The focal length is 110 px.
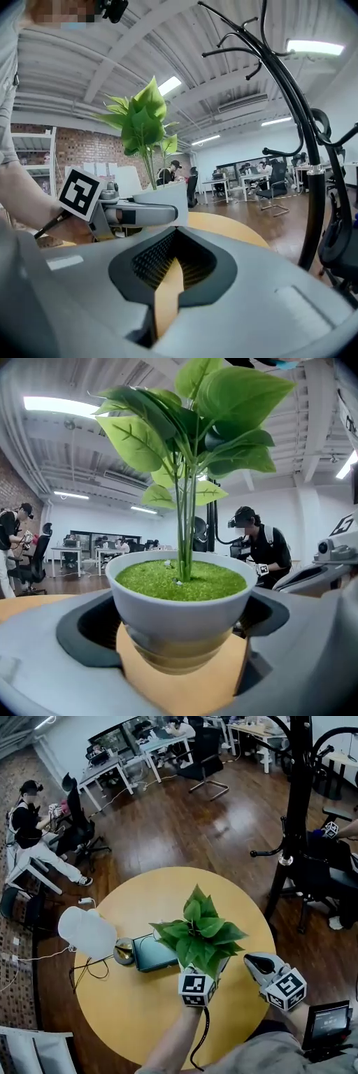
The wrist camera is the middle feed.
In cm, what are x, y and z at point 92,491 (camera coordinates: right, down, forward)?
(-369.8, -192.0, 357.8)

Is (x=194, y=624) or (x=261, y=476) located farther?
(x=261, y=476)

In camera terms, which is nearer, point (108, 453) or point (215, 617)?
point (215, 617)

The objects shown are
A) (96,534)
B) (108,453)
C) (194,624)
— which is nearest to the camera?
(194,624)

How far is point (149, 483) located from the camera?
3.29 metres

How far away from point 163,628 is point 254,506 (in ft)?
12.43

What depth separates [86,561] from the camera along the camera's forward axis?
370.8 cm

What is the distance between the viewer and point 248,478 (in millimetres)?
2264

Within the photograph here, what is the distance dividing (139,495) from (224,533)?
3252 mm

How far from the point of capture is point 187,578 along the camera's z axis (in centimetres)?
11.8

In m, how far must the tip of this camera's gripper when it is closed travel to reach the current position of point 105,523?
5.60

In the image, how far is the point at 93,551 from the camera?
422.6 centimetres

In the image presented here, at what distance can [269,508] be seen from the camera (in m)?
2.54

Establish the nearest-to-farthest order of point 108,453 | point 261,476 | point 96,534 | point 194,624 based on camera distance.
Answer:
1. point 194,624
2. point 108,453
3. point 261,476
4. point 96,534

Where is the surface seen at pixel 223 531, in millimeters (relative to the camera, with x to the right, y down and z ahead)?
(1517, -200, 3461)

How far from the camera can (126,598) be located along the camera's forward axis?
0.247 feet

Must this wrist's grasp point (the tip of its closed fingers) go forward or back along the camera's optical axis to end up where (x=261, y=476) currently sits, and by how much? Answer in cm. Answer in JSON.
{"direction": "forward", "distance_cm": 233.6}

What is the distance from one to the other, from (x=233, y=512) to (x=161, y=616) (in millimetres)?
3802

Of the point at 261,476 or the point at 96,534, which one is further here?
the point at 96,534

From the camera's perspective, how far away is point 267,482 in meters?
2.50

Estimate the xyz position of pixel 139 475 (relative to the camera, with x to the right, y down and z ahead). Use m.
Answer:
(-1.194, -1.849, 2.821)

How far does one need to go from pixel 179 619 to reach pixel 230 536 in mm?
3649

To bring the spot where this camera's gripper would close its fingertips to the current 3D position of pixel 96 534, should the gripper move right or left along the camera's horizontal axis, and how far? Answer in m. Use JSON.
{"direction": "left", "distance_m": 3.931}

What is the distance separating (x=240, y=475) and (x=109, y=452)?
3417 mm

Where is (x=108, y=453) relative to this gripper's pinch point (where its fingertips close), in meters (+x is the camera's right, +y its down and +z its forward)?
(-1.410, -1.715, 1.429)

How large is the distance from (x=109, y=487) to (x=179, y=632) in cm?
387.0

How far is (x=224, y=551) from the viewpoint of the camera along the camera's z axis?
3343mm
